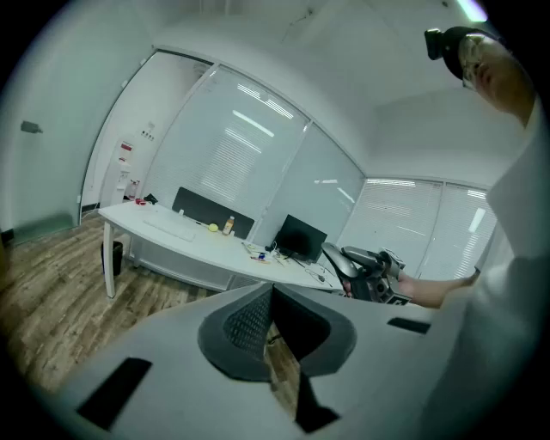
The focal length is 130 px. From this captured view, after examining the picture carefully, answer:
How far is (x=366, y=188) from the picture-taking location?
1.563 meters

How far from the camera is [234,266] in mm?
716

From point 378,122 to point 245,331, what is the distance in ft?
9.059

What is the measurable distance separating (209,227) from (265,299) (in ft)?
3.564

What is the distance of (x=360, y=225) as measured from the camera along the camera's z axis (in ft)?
4.869

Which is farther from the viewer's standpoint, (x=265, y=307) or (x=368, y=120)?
(x=368, y=120)

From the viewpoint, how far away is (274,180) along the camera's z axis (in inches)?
47.86

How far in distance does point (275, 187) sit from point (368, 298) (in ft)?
3.729

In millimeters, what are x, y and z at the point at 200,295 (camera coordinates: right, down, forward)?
(-761, 791, 1153)

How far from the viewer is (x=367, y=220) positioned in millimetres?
1422

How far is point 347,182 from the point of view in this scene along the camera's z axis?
151.4 centimetres

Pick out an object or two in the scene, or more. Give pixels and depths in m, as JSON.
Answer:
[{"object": "keyboard", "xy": [171, 229], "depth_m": 0.679}]

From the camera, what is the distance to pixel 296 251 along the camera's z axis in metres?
1.288

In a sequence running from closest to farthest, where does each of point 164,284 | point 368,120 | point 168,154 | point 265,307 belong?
point 265,307
point 168,154
point 164,284
point 368,120

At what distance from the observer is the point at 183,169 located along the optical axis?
0.931 m

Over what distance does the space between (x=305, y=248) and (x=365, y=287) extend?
1.085 m

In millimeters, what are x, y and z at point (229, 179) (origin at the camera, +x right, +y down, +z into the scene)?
(-379, -362, 1081)

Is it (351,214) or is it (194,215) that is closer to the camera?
(194,215)
